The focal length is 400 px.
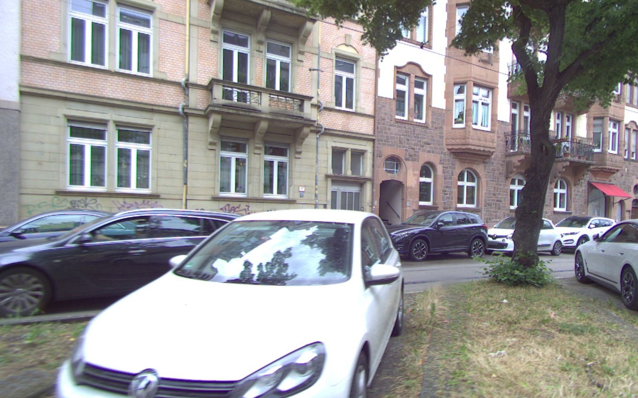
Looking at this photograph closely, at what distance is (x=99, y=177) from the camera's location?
1313cm

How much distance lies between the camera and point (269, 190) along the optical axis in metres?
15.2

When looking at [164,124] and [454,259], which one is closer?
[454,259]

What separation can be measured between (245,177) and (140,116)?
3.83 meters

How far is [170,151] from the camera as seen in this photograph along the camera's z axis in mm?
13726

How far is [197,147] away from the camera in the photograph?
45.7 feet

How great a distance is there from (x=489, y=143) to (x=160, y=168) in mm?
14988

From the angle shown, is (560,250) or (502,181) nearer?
(560,250)

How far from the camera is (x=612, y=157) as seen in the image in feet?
79.8

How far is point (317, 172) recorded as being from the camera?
16.1 meters

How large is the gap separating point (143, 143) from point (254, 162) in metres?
3.64

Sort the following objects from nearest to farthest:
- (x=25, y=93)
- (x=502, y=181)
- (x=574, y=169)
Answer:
(x=25, y=93) < (x=502, y=181) < (x=574, y=169)

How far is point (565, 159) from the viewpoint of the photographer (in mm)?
21824

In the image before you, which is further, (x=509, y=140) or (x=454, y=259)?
(x=509, y=140)

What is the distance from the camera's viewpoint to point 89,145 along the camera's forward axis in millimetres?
13186

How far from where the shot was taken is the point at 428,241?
42.2 feet

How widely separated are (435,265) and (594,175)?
20361mm

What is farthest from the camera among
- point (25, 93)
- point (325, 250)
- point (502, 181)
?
point (502, 181)

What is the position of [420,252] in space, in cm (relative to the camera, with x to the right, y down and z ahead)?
(335, 169, 1276)

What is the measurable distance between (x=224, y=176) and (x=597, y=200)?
996 inches

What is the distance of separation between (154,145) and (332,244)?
36.7ft

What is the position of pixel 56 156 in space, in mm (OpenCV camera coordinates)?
(-7752, -1182, 12397)

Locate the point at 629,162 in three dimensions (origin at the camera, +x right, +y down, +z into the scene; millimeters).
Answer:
(22060, -2496, 26665)
